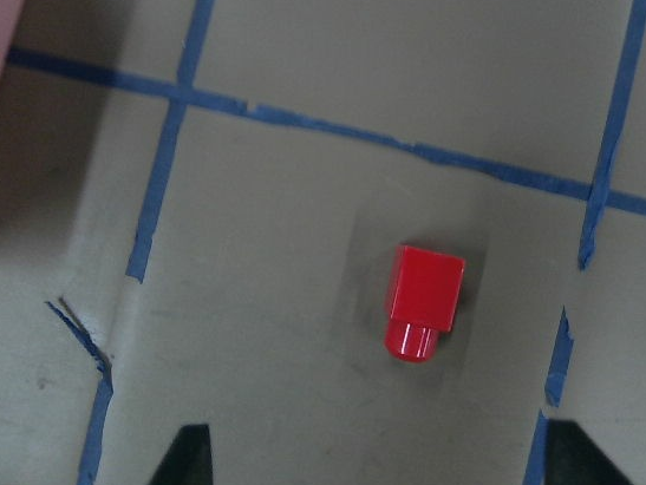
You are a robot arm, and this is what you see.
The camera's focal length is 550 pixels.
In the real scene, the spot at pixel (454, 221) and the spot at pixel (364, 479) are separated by 13.7 centimetres, point to point.
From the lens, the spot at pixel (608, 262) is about 27.0 centimetres away.
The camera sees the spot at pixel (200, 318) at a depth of 27.4 centimetres.
